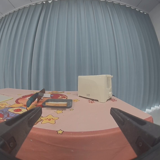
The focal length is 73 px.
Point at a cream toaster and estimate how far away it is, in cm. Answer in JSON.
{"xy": [95, 88], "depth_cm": 45.1}
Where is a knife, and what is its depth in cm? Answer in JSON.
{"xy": [33, 98], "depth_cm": 30.1}
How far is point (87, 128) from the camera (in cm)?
19.1
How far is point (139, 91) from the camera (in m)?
1.242
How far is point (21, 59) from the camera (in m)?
1.224
